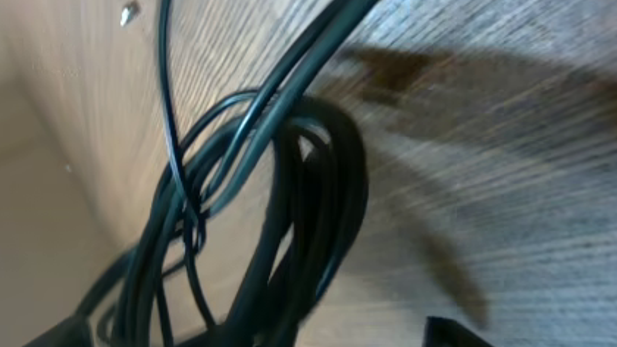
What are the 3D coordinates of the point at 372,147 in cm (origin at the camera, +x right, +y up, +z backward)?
(1.9, 0.8, -14.8)

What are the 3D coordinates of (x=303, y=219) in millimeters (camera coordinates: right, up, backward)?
(-2, -13, -132)

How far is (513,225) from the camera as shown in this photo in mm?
122

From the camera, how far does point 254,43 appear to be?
170 mm

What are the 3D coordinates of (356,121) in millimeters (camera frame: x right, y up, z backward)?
(14, 16, -148)

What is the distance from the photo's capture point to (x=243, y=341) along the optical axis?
0.403ft

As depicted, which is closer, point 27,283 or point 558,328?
point 558,328

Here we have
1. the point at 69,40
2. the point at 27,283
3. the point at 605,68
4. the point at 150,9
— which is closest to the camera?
the point at 605,68

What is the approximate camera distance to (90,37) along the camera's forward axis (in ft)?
1.056

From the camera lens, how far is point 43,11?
0.393 metres

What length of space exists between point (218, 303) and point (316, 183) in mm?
291

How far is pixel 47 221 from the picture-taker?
741mm

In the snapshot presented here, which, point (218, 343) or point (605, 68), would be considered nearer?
point (605, 68)

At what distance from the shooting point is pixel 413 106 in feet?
0.419

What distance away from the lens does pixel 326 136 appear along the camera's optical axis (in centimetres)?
13.9

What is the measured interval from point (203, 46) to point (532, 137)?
0.458 ft

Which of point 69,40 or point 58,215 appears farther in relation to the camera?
point 58,215

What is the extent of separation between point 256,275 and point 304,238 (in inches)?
0.67

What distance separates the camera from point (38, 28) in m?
0.435

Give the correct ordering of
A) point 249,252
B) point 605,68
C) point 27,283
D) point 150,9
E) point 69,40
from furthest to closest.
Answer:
1. point 27,283
2. point 69,40
3. point 249,252
4. point 150,9
5. point 605,68

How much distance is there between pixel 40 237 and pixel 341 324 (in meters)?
0.678

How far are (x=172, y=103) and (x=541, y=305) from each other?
0.197 m
